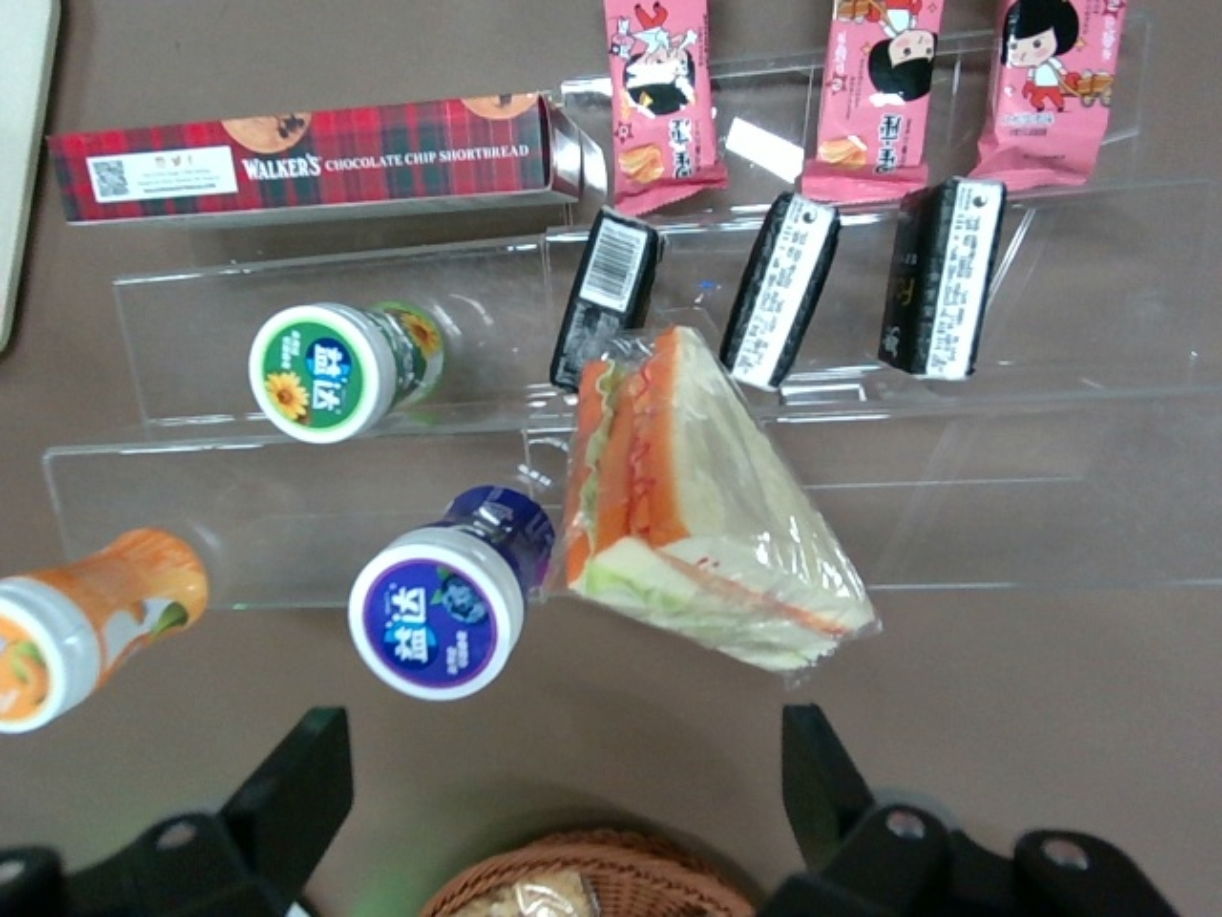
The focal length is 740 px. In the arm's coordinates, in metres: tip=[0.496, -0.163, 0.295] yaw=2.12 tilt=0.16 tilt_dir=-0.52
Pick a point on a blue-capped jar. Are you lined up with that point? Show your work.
Blue-capped jar: pixel (440, 600)
Spot straight below the gripper: (614, 603)
Gap right in the picture: about -0.058 m
Gap up in the picture: about -0.006 m
Picture right, in the arm's axes = (cos(yaw), sin(yaw)) = (cos(2.12), sin(2.12)) = (-0.522, 0.853)
Picture up, in the arm's axes = (-sin(yaw), cos(yaw)) = (-0.853, -0.522)
Move = gap right * picture right + gap up * picture up = -0.058 * (-0.522, 0.853) + (-0.006) * (-0.853, -0.522) = (0.035, -0.046) m
Target = tip + move = (0.496, -0.163) + (0.035, -0.046) = (0.531, -0.209) m
Distance to move = sqrt(0.035^2 + (-0.046)^2) = 0.058 m
Lined up (within 0.02 m)? 0.058 >= 0.02, so no
